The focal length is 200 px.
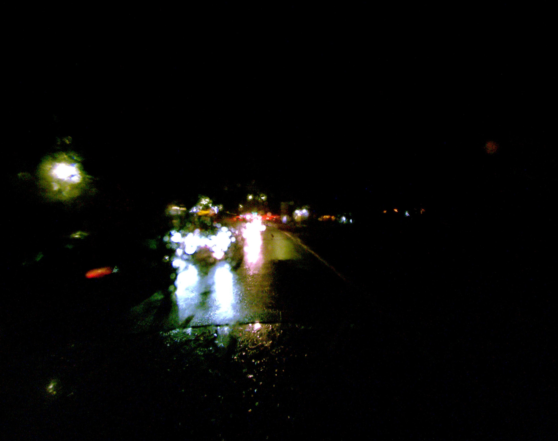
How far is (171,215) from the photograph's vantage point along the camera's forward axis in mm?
22031

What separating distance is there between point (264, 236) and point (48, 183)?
14.9 meters

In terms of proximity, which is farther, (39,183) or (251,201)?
(251,201)

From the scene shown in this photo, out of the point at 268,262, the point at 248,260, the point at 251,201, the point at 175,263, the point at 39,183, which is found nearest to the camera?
the point at 175,263

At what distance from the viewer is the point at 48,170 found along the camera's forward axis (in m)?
10.2

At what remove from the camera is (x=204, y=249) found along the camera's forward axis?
28.5 ft

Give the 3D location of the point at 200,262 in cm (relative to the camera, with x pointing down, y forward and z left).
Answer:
(176, 860, 351)

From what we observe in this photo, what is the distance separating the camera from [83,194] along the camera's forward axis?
12.0 metres

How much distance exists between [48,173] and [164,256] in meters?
11.6

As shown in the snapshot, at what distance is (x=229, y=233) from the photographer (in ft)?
33.1

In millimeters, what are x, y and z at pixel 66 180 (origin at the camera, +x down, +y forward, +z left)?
(-2399, 11072, 12062)

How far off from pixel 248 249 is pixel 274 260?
147 inches

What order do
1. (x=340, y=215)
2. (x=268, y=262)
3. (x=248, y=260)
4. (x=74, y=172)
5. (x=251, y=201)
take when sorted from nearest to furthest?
(x=268, y=262) → (x=248, y=260) → (x=74, y=172) → (x=340, y=215) → (x=251, y=201)

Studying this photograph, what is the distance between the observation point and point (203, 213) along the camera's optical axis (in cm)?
1899

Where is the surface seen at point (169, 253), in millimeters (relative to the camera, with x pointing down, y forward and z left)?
(720, 4502, 2548)

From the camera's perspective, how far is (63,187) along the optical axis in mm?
10960

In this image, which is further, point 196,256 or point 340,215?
point 340,215

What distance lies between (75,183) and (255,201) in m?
68.0

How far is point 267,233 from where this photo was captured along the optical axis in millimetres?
25669

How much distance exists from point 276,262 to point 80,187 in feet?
42.9

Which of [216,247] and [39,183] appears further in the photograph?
[39,183]

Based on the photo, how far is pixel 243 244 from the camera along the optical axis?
14.1 meters

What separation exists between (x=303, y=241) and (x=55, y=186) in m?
14.4
